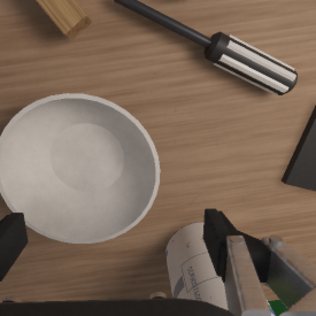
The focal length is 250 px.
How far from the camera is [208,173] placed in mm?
226

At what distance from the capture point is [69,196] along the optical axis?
8.37 inches

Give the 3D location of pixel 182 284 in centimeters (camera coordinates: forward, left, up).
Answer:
(19.0, -1.7, -9.2)

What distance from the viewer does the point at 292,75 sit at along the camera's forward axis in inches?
7.14

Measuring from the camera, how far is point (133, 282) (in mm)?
261

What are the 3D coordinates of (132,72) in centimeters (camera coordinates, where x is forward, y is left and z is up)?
(19.0, 2.0, 6.6)

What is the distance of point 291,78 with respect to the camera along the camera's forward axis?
182 millimetres

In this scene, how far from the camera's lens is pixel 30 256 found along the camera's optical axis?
23.9 cm

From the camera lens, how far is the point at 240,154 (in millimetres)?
222

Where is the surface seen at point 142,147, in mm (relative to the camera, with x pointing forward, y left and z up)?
(190, 12, 8)

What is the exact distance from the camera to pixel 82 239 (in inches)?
7.66

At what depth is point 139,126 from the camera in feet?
0.548
